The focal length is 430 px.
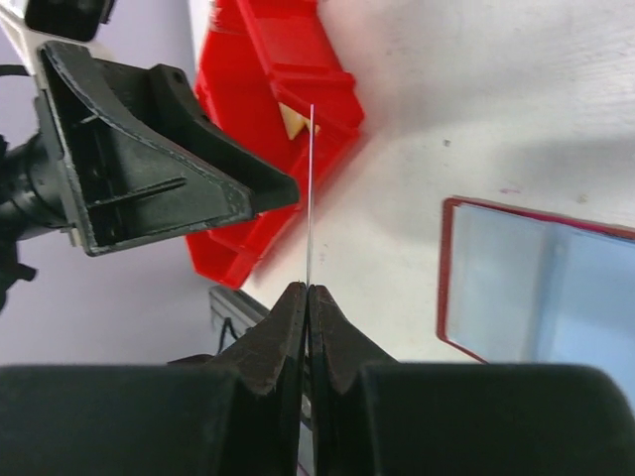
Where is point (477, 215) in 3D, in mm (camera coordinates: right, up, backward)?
(100, 14, -270)

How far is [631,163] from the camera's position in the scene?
194 millimetres

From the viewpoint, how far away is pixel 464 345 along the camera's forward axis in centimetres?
29.7

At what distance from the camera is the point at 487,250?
0.872 feet

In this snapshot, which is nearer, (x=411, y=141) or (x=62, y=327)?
(x=411, y=141)

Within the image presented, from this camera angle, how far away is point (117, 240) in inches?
8.22

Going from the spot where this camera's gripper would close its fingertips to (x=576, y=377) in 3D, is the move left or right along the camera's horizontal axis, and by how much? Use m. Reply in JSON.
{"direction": "right", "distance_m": 0.024}

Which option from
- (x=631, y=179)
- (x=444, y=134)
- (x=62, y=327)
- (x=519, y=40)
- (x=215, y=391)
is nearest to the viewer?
(x=215, y=391)

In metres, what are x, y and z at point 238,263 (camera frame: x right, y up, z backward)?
(-0.100, -0.032, -0.546)

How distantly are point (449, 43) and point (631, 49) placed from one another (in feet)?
0.347

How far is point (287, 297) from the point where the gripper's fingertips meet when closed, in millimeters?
27

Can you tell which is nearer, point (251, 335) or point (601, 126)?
point (251, 335)

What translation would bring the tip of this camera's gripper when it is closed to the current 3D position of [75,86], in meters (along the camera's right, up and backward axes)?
(-0.104, 0.086, -0.041)

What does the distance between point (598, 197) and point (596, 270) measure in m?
0.036

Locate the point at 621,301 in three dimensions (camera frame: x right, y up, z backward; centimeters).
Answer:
(14.6, -3.1, -20.5)

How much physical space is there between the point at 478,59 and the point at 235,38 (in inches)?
9.89

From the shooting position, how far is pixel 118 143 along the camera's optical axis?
20.6cm

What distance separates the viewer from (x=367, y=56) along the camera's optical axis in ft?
1.105

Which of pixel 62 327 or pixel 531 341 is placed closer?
pixel 531 341

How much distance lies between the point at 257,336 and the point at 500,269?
206 millimetres

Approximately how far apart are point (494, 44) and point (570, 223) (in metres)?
0.109

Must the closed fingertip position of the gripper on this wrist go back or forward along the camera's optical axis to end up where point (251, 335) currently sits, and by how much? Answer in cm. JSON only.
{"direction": "back", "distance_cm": 5.6}

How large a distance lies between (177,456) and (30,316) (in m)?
0.803

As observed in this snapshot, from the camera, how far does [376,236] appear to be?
36.7 cm

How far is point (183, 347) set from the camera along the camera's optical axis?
826 mm

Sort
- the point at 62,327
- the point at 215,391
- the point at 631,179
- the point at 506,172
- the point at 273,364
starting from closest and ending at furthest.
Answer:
the point at 215,391
the point at 273,364
the point at 631,179
the point at 506,172
the point at 62,327

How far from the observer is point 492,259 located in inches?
10.34
